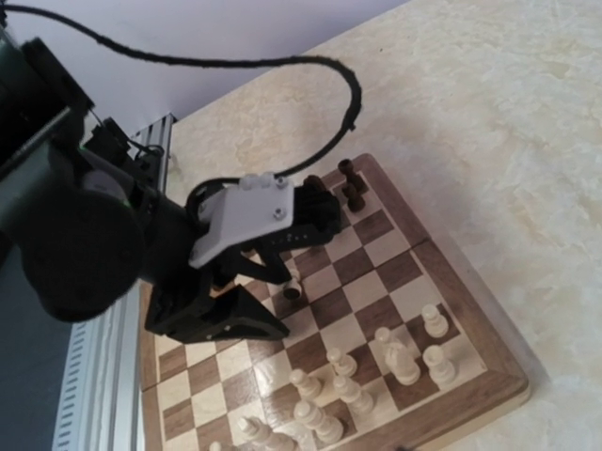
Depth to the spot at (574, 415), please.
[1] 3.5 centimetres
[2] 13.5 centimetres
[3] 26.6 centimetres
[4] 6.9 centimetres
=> 3
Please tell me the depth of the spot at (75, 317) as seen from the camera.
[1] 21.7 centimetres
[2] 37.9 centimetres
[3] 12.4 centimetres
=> 1
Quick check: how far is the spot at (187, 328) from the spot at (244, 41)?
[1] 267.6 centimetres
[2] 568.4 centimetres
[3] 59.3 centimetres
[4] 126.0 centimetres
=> 3
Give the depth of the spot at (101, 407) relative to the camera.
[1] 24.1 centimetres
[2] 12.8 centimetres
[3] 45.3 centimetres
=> 3
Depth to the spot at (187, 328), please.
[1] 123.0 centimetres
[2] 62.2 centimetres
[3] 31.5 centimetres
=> 3
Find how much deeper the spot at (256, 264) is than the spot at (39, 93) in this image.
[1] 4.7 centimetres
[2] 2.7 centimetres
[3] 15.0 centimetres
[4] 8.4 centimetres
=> 3
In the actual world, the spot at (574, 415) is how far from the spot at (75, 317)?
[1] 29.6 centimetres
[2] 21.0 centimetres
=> 1
